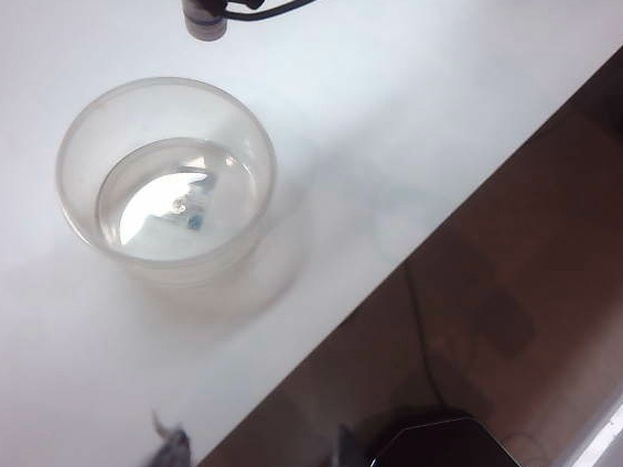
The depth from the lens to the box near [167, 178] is 442 millimetres.
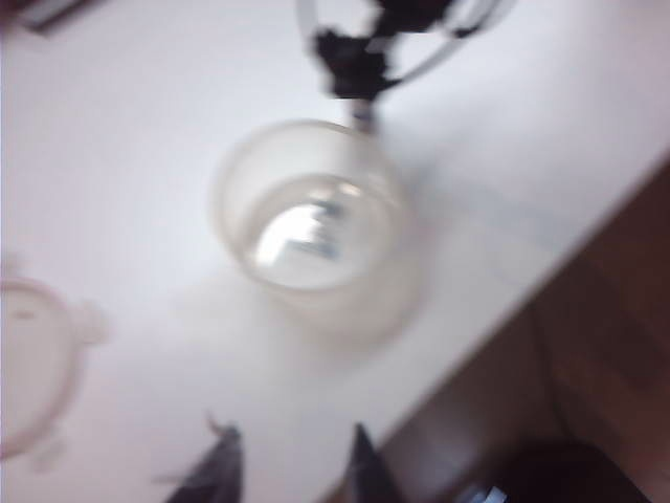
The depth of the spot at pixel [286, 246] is 448 millimetres.
